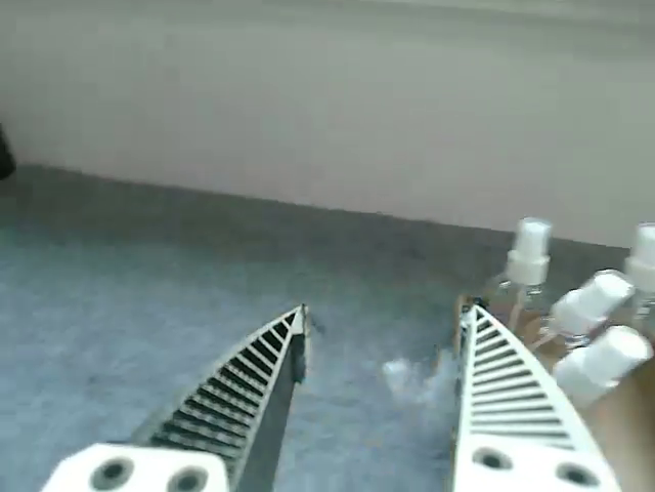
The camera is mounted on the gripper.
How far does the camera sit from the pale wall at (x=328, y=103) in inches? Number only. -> 18.8
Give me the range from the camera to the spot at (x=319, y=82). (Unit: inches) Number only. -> 18.2
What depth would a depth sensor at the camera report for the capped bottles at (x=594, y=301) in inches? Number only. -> 9.9
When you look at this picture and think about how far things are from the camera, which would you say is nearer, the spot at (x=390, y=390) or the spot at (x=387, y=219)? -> spot at (x=390, y=390)
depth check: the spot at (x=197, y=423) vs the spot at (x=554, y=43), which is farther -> spot at (x=554, y=43)
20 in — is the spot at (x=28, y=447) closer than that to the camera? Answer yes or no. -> Yes.
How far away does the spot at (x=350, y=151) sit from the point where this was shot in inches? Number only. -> 20.0
